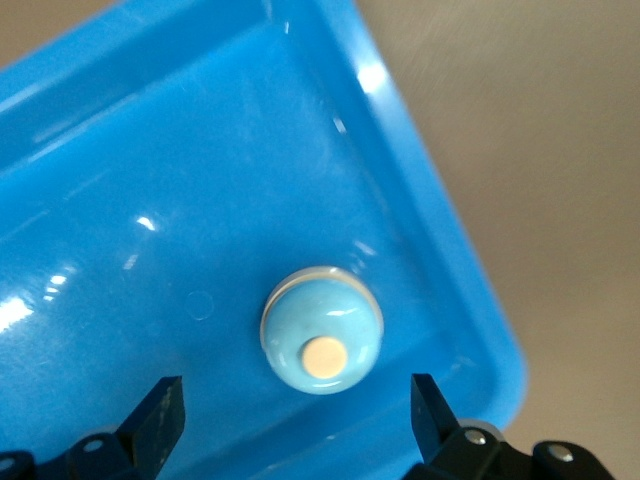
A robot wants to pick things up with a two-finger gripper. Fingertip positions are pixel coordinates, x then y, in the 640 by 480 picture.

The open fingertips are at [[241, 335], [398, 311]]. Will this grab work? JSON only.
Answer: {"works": true}

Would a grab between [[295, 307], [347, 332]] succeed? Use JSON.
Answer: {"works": false, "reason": "too_narrow"}

